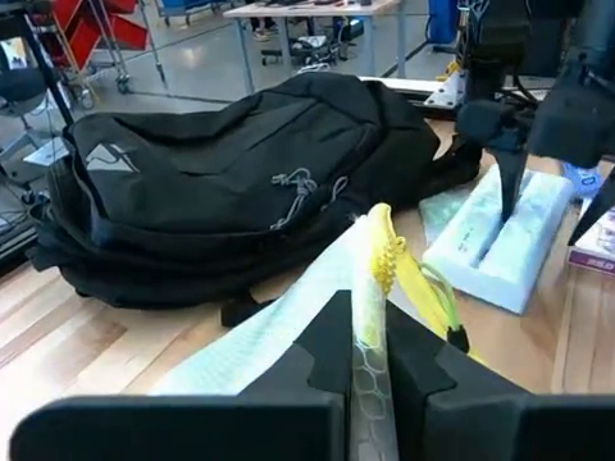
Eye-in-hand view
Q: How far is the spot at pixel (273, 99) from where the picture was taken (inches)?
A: 24.0
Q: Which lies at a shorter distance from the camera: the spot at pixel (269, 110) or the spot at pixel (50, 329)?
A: spot at pixel (50, 329)
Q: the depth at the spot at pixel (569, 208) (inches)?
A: 17.1
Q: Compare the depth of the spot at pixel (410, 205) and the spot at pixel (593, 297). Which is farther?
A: spot at pixel (410, 205)
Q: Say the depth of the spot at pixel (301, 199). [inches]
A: 16.4
